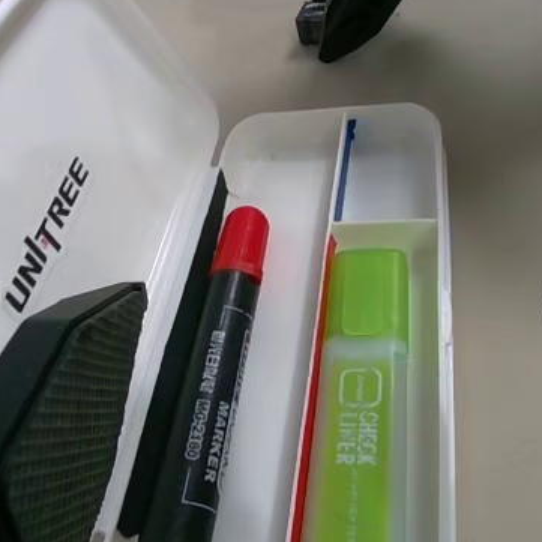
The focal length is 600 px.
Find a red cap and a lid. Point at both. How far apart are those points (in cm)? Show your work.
Red cap: pixel (243, 237), depth ~ 18.3 cm
Lid: pixel (367, 308), depth ~ 18.0 cm
Difference across the image ~ 4.3 cm
Depth difference = 18.3 - 18.0 = 0.3 cm
Distance = sqrt(difference across the image**2 + depth difference**2) = sqrt(4.3**2 + 0.3**2) = 4.3 cm
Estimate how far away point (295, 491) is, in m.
0.16
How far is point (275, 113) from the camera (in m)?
0.24
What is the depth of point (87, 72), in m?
0.17
